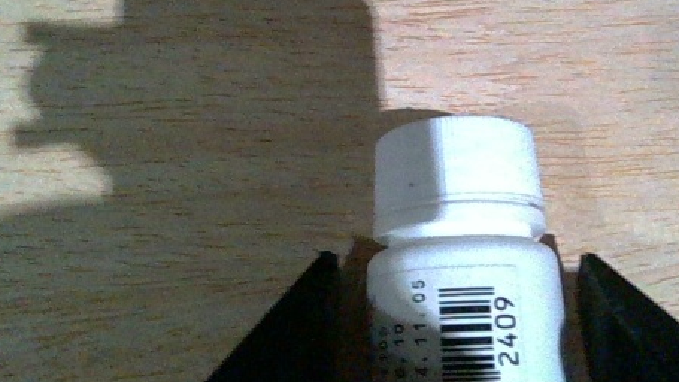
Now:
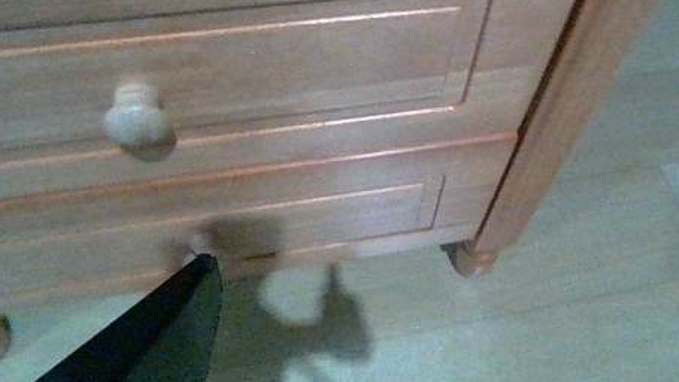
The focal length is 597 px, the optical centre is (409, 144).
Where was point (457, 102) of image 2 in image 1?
out of view
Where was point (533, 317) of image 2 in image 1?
out of view
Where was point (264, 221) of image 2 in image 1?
hidden
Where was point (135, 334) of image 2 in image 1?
on the gripper
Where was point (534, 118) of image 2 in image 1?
out of view
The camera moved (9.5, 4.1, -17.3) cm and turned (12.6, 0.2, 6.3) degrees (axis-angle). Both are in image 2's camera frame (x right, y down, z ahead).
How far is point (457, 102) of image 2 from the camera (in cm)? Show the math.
Same point in image 1: out of view, so can't triangulate
Depth by eye: about 28.9 cm
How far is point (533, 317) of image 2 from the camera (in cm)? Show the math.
Same point in image 1: out of view, so can't triangulate
Depth by eye: about 54.0 cm
